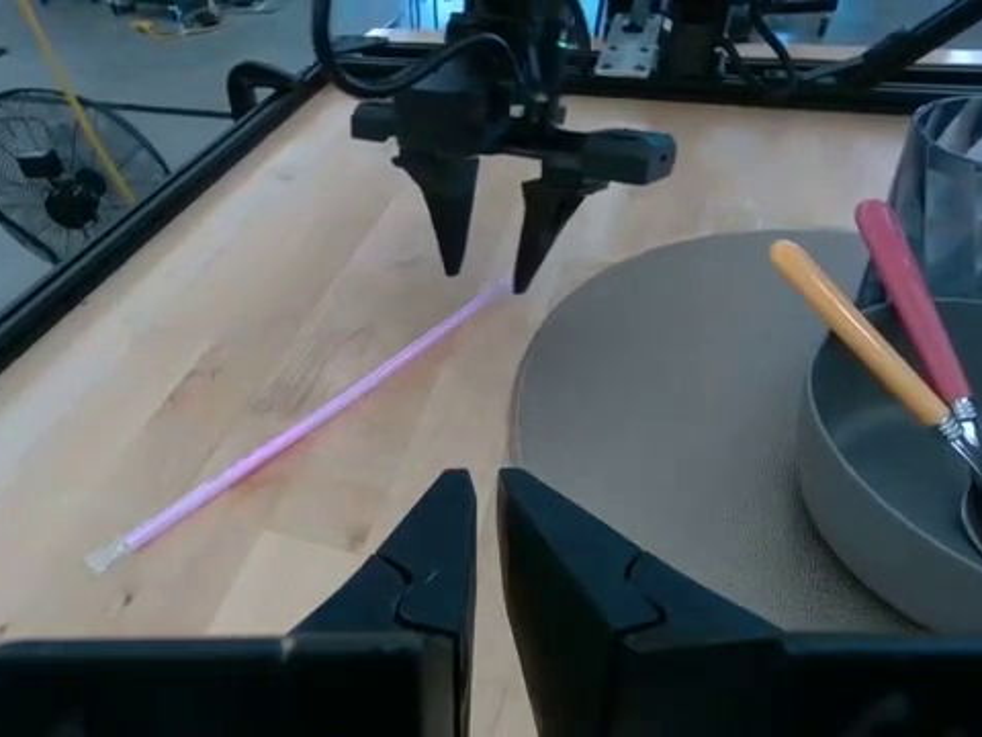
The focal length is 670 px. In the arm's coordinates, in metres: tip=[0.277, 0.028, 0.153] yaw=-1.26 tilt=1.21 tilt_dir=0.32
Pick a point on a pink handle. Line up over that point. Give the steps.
Pink handle: pixel (876, 222)
Spot straight below the gripper: below the image
Error right in the image ≈ 0.195 m
Error up in the image ≈ 0.200 m
Image right, in the arm's axes = (cos(yaw), sin(yaw)) = (cos(-1.26), sin(-1.26)) = (0.306, -0.952)
Image up, in the arm's axes = (-sin(yaw), cos(yaw)) = (0.952, 0.306)
Move = error right · image right + error up · image up = 0.195 · (0.306, -0.952) + 0.200 · (0.952, 0.306) = (0.250, -0.124) m
Target = tip + move = (0.277, 0.028) + (0.250, -0.124) = (0.527, -0.096) m
Distance to move = √(0.250² + (-0.124)²) = 0.279 m
Lined up before moving (within 0.02 m)? 0.279 ≥ 0.02, so no
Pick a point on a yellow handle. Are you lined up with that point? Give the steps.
Yellow handle: pixel (794, 265)
Spot straight below the gripper: below the image
Error right in the image ≈ 0.151 m
Error up in the image ≈ 0.176 m
Image right, in the arm's axes = (cos(yaw), sin(yaw)) = (cos(-1.26), sin(-1.26)) = (0.306, -0.952)
Image up, in the arm's axes = (-sin(yaw), cos(yaw)) = (0.952, 0.306)
Move = error right · image right + error up · image up = 0.151 · (0.306, -0.952) + 0.176 · (0.952, 0.306) = (0.214, -0.090) m
Target = tip + move = (0.277, 0.028) + (0.214, -0.090) = (0.491, -0.062) m
Distance to move = √(0.214² + (-0.090)²) = 0.232 m
Lined up (within 0.02 m)? 0.232 ≥ 0.02, so no
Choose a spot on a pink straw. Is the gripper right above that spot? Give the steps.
Pink straw: pixel (150, 531)
Spot straight below the gripper: below the image
Error right in the image ≈ -0.139 m
Error up in the image ≈ 0.115 m
Image right, in the arm's axes = (cos(yaw), sin(yaw)) = (cos(-1.26), sin(-1.26)) = (0.306, -0.952)
Image up, in the arm's axes = (-sin(yaw), cos(yaw)) = (0.952, 0.306)
Move = error right · image right + error up · image up = -0.139 · (0.306, -0.952) + 0.115 · (0.952, 0.306) = (0.067, 0.168) m
Target = tip + move = (0.277, 0.028) + (0.067, 0.168) = (0.344, 0.196) m
Distance to move = √(0.067² + 0.168²) = 0.181 m
Lined up (within 0.02 m)? 0.181 ≥ 0.02, so no
